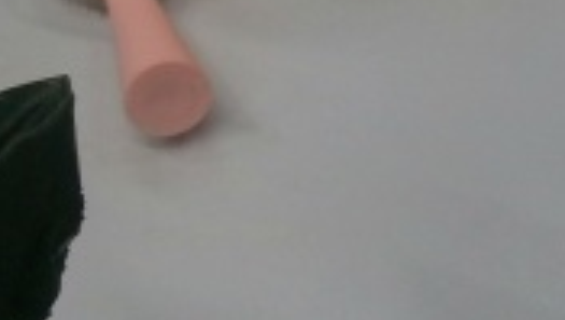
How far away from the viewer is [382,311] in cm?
20.1

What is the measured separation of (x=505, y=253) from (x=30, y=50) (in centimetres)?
22.4

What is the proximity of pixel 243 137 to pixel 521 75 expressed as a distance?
0.363 feet

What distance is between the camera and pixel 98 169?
0.840ft

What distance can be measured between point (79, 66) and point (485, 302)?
197mm

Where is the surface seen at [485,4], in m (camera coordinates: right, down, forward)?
(0.092, -0.070, 0.310)

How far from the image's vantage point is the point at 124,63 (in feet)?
0.821

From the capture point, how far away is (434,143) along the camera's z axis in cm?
24.7

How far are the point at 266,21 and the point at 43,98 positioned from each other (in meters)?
0.248

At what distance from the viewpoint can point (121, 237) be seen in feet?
0.758

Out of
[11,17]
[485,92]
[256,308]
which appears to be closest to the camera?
[256,308]

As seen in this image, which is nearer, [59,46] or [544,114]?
[544,114]

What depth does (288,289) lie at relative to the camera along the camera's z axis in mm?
210

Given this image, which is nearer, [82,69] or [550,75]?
[550,75]

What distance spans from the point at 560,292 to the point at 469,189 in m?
0.045

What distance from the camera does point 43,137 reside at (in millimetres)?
74

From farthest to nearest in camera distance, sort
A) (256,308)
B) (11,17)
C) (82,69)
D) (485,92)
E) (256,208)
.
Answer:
(11,17) > (82,69) > (485,92) > (256,208) > (256,308)

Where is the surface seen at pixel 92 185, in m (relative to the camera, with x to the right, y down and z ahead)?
(-0.066, 0.008, 0.250)

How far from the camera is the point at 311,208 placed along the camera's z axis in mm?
231

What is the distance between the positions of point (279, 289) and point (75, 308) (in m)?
0.060

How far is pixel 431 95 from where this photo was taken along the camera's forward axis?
0.267 meters

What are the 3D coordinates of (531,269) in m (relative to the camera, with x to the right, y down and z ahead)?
(0.072, 0.031, 0.205)

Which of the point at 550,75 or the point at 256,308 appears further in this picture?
the point at 550,75
